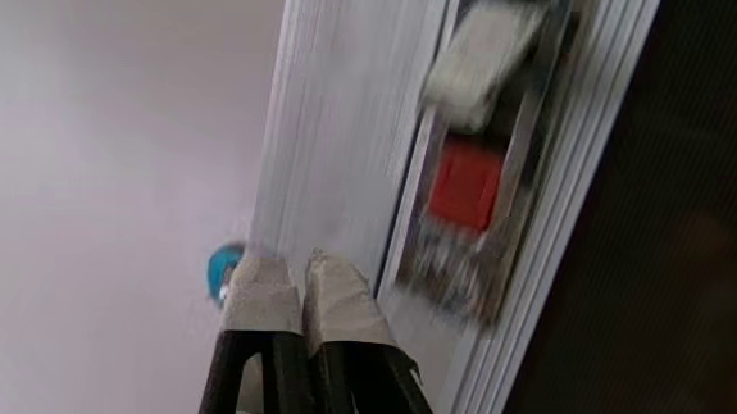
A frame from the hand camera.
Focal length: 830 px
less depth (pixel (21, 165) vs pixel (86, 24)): Pixel (86, 24)
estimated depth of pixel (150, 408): 24.4 inches
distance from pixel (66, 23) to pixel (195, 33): 5.0 inches
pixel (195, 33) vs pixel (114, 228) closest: Pixel (195, 33)
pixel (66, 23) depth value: 21.9 inches
